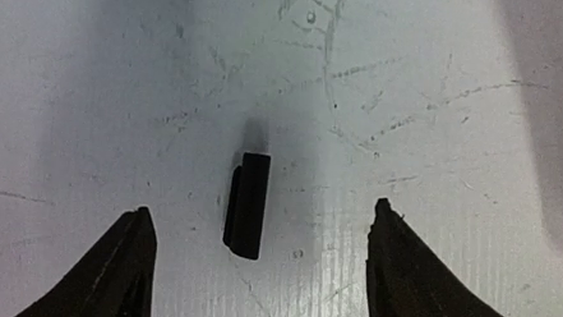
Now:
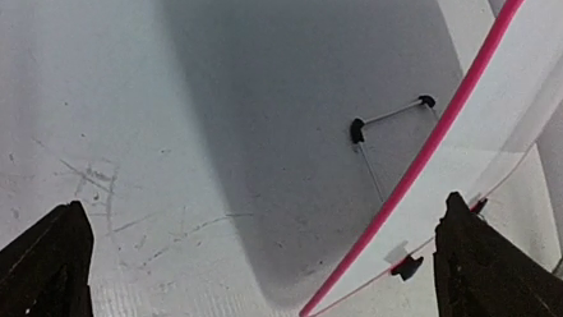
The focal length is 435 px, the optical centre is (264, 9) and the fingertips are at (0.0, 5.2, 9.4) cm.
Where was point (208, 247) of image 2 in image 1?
[478, 128]
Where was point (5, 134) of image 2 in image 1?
out of view
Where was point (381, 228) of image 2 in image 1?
out of view
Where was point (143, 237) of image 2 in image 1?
[378, 93]
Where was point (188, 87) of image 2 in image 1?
out of view
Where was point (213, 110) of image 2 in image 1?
out of view
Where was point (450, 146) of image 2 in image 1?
out of view
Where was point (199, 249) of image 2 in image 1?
[464, 129]
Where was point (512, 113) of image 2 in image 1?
out of view
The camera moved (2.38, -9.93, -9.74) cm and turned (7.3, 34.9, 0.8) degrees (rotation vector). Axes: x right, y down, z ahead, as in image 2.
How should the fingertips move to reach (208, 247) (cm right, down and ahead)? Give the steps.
Same point in image 1: (478, 128)
Lens distortion: too large to triangulate
Depth: about 28.9 cm
Right of the camera: about -4.2 cm
Down from the camera: about 17.6 cm
From the fingertips = (right, down, depth) - fingertips = (-4.2, 17.6, 28.9) - (0.0, 5.2, 9.4) = (-4.2, 12.4, 19.5) cm
Between the fingers? no
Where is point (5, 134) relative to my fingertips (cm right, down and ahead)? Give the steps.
Same point in image 1: out of view, so can't triangulate
Depth: about 24.4 cm
Right of the camera: about -17.1 cm
Down from the camera: about 8.2 cm
From the fingertips = (right, down, depth) - fingertips = (-17.1, 8.2, 24.4) - (0.0, 5.2, 9.4) = (-17.1, 3.0, 15.0) cm
Between the fingers? no
